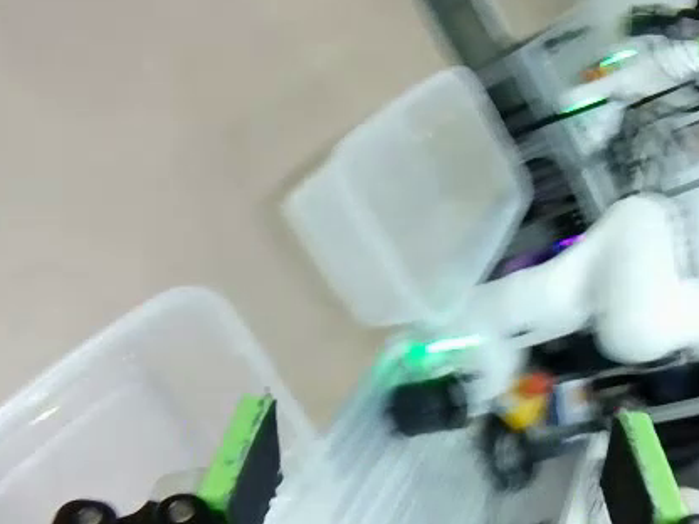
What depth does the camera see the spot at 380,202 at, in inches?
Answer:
Maybe 29.0 in.
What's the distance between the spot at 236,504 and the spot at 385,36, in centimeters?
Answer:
Roughly 83.8 cm in a straight line.
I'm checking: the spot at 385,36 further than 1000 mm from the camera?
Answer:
No.
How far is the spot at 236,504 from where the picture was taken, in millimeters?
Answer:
It's roughly 106 mm from the lens.
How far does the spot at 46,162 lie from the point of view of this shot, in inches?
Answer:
Its depth is about 17.6 in.
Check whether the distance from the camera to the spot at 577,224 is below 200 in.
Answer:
Yes.
